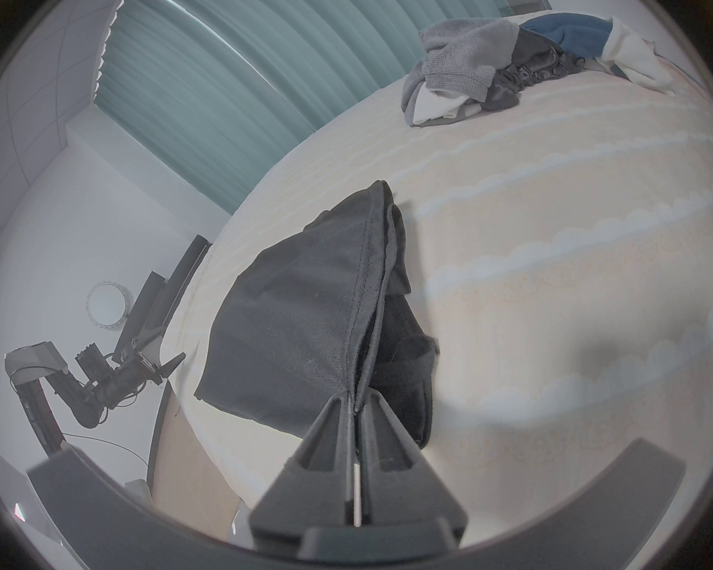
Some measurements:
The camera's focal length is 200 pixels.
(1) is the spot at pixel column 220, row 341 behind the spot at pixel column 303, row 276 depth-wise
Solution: yes
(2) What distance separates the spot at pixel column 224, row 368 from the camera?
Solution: 20.3 centimeters
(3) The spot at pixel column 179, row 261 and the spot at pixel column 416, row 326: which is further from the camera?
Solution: the spot at pixel column 179, row 261
